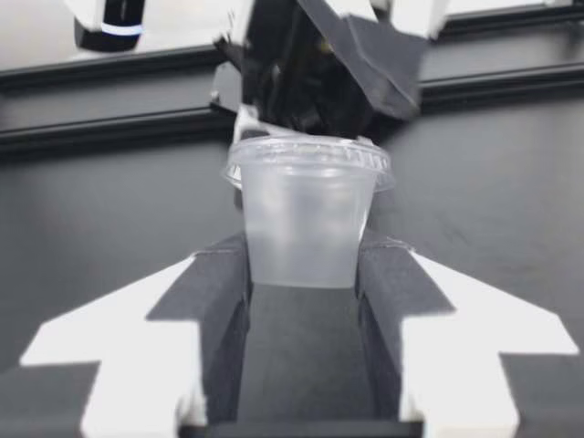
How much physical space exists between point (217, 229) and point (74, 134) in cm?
23.5

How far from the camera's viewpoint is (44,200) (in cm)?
50.3

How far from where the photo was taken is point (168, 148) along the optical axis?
1.791ft

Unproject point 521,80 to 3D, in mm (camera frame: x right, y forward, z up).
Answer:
(197, 541, 126)

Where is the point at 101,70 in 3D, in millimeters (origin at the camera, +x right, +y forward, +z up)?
(-254, 711, 178)

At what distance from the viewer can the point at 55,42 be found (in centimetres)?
82.6

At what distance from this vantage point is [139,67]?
2.312ft

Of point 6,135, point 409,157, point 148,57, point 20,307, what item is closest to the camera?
point 20,307

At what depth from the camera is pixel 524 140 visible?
1.554 ft

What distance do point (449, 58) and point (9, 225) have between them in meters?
0.451

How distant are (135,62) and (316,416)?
1.771ft

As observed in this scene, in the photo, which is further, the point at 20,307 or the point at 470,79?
the point at 470,79

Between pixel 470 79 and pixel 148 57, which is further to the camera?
pixel 148 57

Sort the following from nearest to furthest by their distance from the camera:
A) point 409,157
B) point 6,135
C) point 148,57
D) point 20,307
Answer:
1. point 20,307
2. point 409,157
3. point 6,135
4. point 148,57

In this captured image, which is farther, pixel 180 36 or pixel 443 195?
pixel 180 36

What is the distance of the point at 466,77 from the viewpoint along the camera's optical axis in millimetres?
554

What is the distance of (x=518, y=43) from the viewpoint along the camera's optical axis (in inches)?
24.46

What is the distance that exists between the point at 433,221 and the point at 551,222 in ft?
0.255

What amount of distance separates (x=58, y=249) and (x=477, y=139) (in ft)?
1.132

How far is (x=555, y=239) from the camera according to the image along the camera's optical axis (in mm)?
378

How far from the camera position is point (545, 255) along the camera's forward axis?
14.50 inches

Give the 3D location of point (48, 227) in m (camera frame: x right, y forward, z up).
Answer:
(-0.210, 0.468, -0.010)

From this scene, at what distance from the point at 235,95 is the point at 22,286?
0.850ft
